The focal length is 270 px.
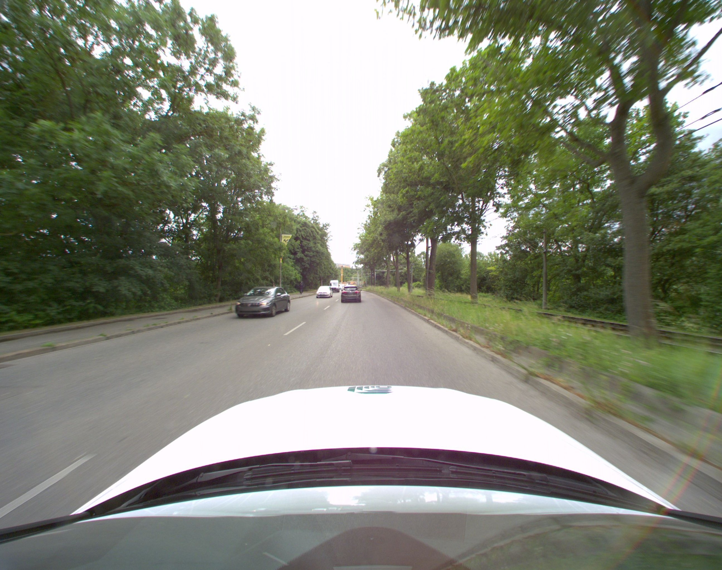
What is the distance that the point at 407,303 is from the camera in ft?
55.5

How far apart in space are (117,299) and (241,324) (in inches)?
242

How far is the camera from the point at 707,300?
13779 mm

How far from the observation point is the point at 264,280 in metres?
29.9

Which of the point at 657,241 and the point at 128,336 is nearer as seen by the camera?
the point at 128,336

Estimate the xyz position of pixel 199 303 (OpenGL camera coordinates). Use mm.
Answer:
(-12191, -1433, -19735)

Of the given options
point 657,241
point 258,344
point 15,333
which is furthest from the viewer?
point 657,241

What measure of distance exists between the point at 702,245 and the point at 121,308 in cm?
2817

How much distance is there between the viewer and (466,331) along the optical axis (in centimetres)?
709

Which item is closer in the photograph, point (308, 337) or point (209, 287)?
point (308, 337)

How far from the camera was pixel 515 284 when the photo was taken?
3374cm

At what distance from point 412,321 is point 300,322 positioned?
4553 mm

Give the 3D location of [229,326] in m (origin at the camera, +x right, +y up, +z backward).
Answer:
(-4.97, -1.56, -9.87)

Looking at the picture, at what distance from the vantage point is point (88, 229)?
1248 cm

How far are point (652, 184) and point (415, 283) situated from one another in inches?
2832

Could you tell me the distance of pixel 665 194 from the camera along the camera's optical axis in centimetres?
1578

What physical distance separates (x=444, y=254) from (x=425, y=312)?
39840 millimetres

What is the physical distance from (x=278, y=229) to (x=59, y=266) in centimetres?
1336

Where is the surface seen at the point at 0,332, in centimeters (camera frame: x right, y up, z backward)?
(-1075, -142, -793)

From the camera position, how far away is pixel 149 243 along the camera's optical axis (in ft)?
48.8

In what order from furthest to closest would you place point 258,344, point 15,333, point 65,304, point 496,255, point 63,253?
point 496,255 > point 63,253 > point 65,304 > point 15,333 > point 258,344

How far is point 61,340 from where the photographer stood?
6.93 meters

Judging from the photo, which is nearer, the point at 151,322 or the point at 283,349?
the point at 283,349
